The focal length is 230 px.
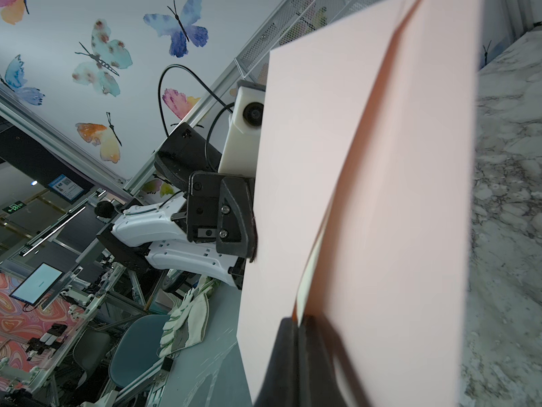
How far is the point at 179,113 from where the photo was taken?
62.2 cm

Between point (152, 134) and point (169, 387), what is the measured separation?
62.9 centimetres

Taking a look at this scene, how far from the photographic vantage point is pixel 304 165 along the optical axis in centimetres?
8.8

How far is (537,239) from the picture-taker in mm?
249

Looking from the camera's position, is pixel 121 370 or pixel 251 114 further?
pixel 121 370

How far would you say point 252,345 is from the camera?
0.518 feet

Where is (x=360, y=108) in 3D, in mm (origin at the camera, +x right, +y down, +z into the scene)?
(23, -23, 56)

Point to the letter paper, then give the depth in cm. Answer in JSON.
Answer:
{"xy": [306, 281], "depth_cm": 9.0}

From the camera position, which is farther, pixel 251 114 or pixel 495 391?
pixel 495 391

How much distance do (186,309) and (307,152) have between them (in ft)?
2.689

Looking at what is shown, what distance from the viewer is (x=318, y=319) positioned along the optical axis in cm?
8.5

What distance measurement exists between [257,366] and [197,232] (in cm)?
11.0

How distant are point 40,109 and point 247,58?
50.9 centimetres

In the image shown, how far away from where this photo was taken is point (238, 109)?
0.568ft

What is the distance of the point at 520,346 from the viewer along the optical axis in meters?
0.213

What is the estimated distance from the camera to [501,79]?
17.27 inches

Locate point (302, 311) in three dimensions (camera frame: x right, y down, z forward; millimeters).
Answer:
(13, 39, 89)

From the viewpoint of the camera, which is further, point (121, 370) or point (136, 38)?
point (121, 370)
